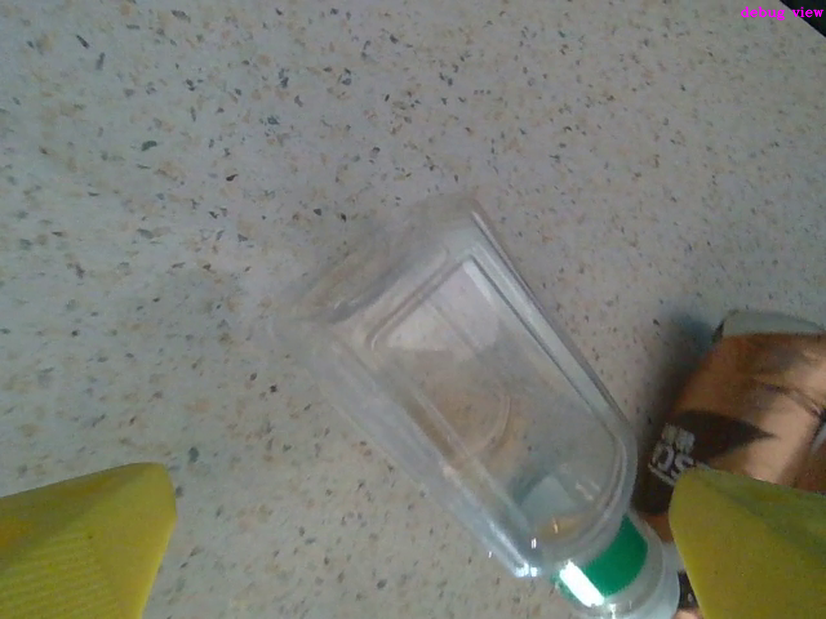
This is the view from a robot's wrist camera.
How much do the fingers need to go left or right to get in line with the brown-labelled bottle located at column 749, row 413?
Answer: right by 12.1 centimetres
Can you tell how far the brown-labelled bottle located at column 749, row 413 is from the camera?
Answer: 18.2 centimetres
